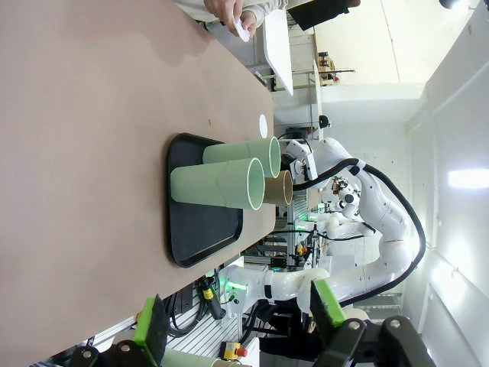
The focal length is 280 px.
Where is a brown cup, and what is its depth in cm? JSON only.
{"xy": [277, 187], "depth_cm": 65.4}
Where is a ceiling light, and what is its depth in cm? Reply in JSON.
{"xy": [467, 179], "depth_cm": 212.0}
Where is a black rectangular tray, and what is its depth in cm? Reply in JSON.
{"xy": [201, 229], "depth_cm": 61.3}
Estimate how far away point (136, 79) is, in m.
0.40
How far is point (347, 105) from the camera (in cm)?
328.0
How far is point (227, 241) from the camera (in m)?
0.73
